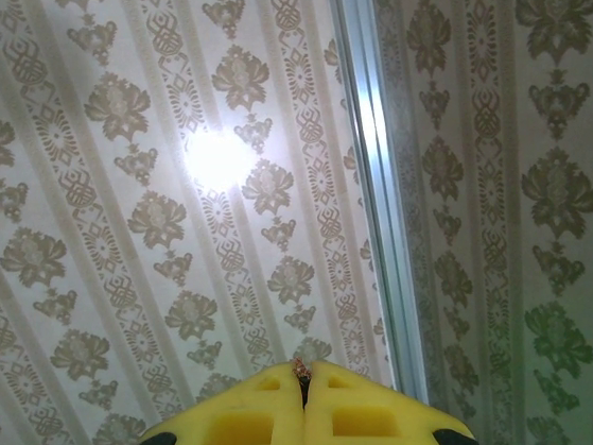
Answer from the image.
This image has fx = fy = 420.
| distance camera to the spot at pixel (212, 261) (centimetres) | 53.3 |
| the spot at pixel (82, 326) camera range (centimetres) | 50.1 |
| the spot at pixel (376, 49) z distance from camera (centimetres) | 48.6 |
| sensor-to-spot at pixel (80, 337) distance (centimetres) | 50.4 |
